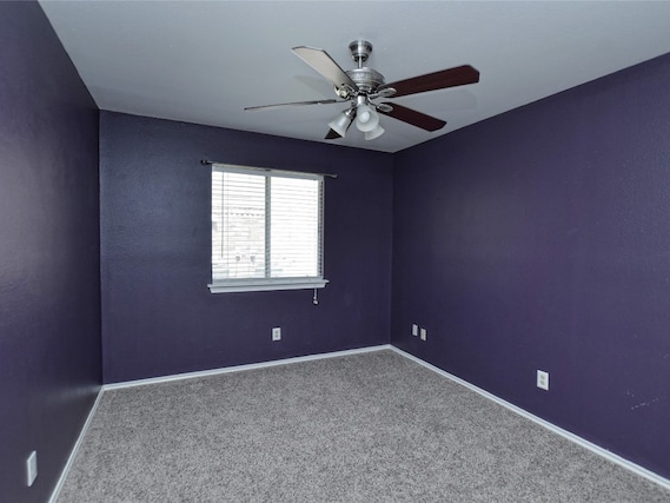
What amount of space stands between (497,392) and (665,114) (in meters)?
2.16

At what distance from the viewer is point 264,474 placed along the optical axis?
2035 mm

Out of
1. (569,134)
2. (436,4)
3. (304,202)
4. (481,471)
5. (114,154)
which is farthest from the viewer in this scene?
(304,202)

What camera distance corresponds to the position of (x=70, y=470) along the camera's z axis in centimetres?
204

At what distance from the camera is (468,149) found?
3258 millimetres

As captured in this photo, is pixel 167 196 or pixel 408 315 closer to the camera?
pixel 167 196

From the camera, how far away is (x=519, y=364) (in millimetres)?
2774

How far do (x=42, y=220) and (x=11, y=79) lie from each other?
61 centimetres

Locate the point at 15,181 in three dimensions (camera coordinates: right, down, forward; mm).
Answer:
(-1202, -262, 1423)

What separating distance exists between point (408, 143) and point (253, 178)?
1.62 m

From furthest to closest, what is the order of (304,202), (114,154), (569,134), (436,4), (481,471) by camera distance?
(304,202)
(114,154)
(569,134)
(481,471)
(436,4)

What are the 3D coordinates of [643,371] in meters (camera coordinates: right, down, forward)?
(1.73, 0.67, 2.05)

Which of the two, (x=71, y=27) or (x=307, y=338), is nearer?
(x=71, y=27)

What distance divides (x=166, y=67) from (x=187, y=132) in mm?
1104

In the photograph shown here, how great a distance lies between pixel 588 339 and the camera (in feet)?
7.63

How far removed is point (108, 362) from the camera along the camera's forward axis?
3152 millimetres

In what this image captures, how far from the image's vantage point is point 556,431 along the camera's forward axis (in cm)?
247

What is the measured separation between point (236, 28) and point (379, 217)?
271cm

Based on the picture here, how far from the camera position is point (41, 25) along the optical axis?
5.57 feet

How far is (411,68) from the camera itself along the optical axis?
7.24 feet

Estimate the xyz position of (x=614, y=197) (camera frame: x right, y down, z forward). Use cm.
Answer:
(166, -32, 218)

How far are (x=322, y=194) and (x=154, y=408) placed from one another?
7.90ft

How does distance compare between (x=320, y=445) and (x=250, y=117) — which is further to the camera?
(x=250, y=117)
